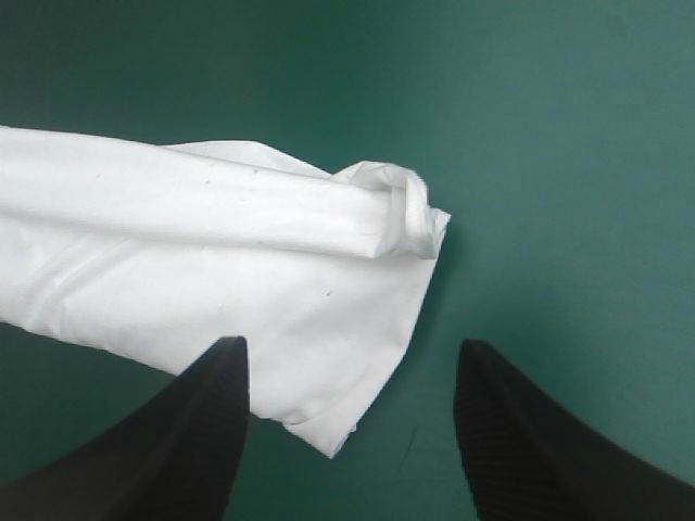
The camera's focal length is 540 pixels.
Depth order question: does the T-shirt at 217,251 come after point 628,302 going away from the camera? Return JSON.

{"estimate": true}

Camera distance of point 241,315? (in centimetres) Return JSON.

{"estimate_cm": 30.4}

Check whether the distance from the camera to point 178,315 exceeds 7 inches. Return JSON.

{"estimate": true}

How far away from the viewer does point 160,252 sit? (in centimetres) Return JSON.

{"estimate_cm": 33.3}

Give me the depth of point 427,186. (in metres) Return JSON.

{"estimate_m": 0.296}

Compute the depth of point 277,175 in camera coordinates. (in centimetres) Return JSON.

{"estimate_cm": 31.3}

